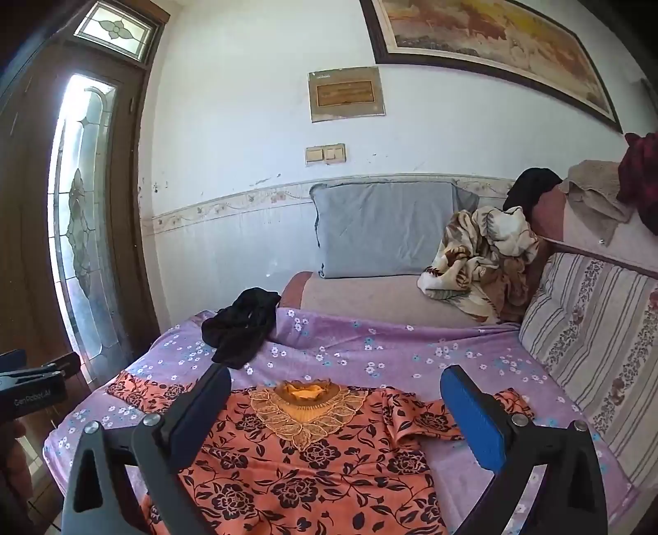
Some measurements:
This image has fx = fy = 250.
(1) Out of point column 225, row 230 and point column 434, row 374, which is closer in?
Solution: point column 434, row 374
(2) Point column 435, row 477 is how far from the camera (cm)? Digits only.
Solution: 30.4
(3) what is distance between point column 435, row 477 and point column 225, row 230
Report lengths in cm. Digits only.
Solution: 118.7
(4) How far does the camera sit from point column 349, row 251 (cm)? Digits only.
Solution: 90.5
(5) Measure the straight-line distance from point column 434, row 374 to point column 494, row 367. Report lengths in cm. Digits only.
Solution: 17.9
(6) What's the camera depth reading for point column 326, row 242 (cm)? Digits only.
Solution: 91.5
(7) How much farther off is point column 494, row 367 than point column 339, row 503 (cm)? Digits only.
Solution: 29.2
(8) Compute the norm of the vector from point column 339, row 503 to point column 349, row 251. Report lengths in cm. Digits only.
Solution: 77.9
